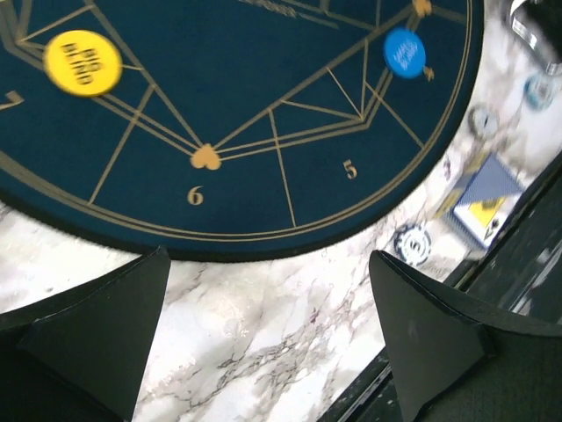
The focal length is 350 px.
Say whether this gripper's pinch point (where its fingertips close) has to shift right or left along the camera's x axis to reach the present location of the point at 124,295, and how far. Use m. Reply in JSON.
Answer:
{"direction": "left", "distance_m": 0.044}

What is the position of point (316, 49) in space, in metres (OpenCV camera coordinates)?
(0.031, -0.160, 0.331)

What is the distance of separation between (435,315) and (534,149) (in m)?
0.45

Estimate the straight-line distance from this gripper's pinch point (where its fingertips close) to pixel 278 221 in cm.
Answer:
16.2

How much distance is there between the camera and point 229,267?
29.9 centimetres

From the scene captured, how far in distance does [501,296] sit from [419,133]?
8.48 inches

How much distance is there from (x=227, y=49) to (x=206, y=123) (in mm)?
71

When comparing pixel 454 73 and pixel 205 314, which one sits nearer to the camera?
pixel 205 314

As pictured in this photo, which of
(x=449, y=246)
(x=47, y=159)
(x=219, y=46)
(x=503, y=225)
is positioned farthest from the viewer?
(x=503, y=225)

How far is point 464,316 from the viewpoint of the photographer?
0.08 meters

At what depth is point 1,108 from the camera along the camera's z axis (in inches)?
9.77

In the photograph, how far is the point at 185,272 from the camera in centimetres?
28.7

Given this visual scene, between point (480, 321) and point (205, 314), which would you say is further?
point (205, 314)

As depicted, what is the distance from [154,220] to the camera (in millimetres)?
278

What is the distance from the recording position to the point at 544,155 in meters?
0.43

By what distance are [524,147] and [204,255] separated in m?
0.41

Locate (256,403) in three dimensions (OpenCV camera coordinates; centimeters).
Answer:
(-2.4, 16.6, 30.1)

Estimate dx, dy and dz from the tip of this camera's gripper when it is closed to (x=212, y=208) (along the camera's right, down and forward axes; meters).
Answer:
(-0.054, -0.024, 0.143)

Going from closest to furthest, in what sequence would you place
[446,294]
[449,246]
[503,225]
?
1. [446,294]
2. [449,246]
3. [503,225]

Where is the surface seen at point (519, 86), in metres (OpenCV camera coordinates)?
(0.292, -0.160, 0.422)

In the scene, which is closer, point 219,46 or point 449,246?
point 219,46

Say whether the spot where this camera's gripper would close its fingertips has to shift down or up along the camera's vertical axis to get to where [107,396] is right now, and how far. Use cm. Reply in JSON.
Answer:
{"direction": "down", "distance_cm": 3.3}

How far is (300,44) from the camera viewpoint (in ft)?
1.07

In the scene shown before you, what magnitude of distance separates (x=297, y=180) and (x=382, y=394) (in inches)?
9.06

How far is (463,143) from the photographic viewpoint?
38.9cm

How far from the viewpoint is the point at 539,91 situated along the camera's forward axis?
1.386 feet

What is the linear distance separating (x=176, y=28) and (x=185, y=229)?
17.1cm
